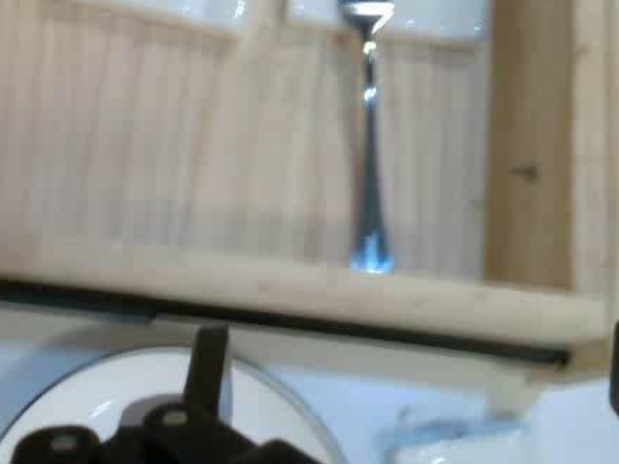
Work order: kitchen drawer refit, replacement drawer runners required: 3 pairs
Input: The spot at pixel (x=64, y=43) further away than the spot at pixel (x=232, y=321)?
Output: Yes.
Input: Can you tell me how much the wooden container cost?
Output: I can't tell its price from here.
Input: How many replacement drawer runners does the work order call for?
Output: 3 pairs
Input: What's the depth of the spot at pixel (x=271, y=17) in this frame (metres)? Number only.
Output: 0.466
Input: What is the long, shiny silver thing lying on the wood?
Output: A metal eating utensil
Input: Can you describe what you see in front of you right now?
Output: I see a blurry view of a light wooden tray or drawer with a shiny metal utensil lying in it. Below it is a round white object with a dark rim, like a plate, on a pale surface. Black parts of my gripper show at the bottom edge.
